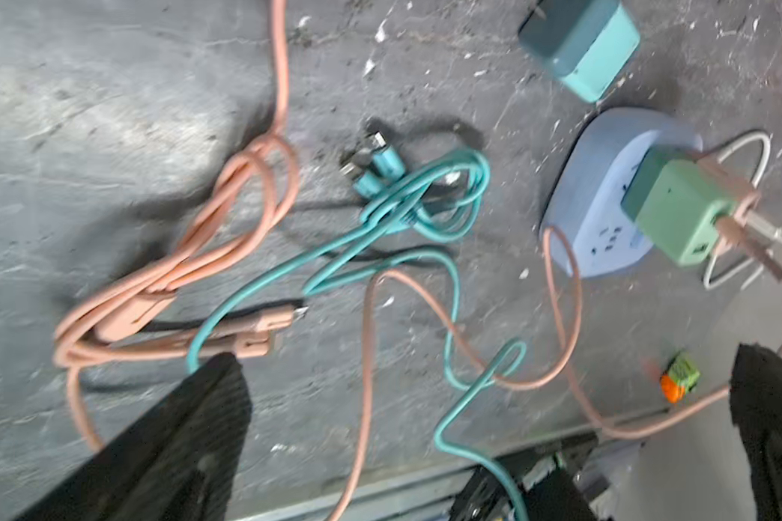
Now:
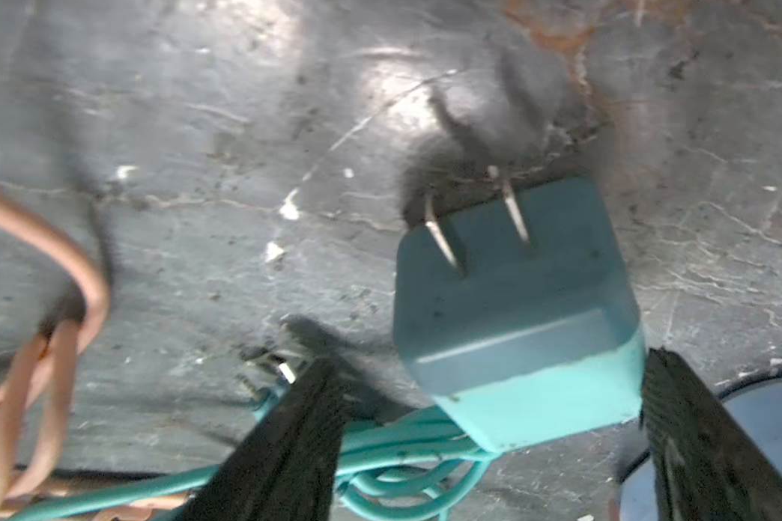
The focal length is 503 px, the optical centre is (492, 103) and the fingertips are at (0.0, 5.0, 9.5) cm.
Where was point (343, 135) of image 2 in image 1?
out of view
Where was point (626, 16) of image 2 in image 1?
out of view
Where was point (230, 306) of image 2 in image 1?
[340, 115]
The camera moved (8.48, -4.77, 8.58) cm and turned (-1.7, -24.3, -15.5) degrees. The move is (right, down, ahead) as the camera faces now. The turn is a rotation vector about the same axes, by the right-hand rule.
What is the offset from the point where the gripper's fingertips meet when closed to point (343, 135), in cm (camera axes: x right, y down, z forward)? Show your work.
Match in image 1: out of view, so can't triangulate
Depth by eye ≈ 8.8 cm
Right of the camera = (x - centre x) * depth / focal length = (343 - 492) * 8.8 / 503 = -2.6 cm
Down from the camera = (y - centre y) * depth / focal length = (135 - 103) * 8.8 / 503 = 0.6 cm
Offset = (right, down, depth) - fingertips = (-2.6, 0.6, 8.8) - (0.0, 5.0, 9.5) = (-2.6, -4.4, -0.7) cm
Between the fingers? no
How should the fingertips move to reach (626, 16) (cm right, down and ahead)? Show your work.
Match in image 1: out of view, so can't triangulate
Depth by eye ≈ 8.1 cm
Right of the camera = (x - centre x) * depth / focal length = (626 - 492) * 8.1 / 503 = 2.2 cm
Down from the camera = (y - centre y) * depth / focal length = (16 - 103) * 8.1 / 503 = -1.4 cm
Offset = (right, down, depth) - fingertips = (2.2, -1.4, 8.1) - (0.0, 5.0, 9.5) = (2.2, -6.4, -1.4) cm
Between the fingers? no
